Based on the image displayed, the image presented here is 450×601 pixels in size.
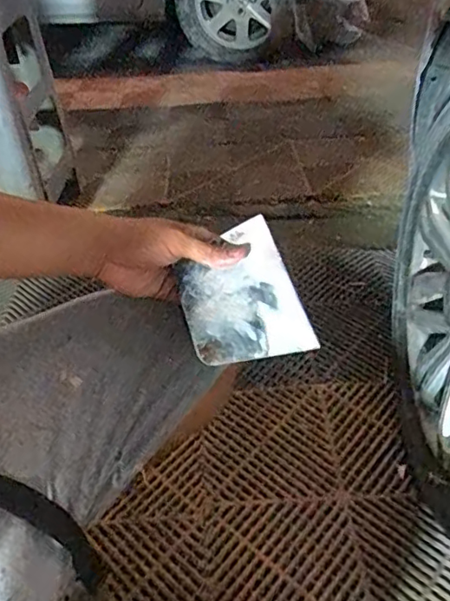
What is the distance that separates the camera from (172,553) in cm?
76.0

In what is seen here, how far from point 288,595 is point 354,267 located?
0.67 meters

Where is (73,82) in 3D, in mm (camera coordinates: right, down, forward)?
(-637, -916, 2267)

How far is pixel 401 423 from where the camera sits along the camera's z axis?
2.847 ft

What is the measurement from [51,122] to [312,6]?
4.367ft

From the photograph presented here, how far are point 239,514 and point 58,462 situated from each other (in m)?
0.39

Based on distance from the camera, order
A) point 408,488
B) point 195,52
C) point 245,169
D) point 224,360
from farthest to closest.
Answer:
point 195,52, point 245,169, point 408,488, point 224,360

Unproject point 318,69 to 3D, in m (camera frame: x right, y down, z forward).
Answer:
(0.353, -0.872, 2.061)

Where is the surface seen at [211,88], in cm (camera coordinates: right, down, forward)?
(-5.4, -83.2, 213.7)

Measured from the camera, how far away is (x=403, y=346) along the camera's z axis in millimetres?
897

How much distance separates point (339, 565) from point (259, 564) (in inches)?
3.93

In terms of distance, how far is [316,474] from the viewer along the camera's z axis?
83.1 cm

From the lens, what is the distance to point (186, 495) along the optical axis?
821 mm

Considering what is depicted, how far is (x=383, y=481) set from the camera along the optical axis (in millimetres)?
820

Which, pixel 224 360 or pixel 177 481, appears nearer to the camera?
pixel 224 360

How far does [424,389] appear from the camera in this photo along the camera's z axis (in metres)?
0.80

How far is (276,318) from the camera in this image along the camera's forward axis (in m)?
0.48

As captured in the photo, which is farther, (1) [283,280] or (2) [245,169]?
(2) [245,169]

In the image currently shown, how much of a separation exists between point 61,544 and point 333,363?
62.3cm

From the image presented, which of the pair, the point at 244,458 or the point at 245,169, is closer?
the point at 244,458

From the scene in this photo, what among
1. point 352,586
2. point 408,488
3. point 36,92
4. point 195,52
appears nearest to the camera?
point 352,586

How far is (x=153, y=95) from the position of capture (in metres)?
2.15

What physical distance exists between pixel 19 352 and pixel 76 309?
0.07 m
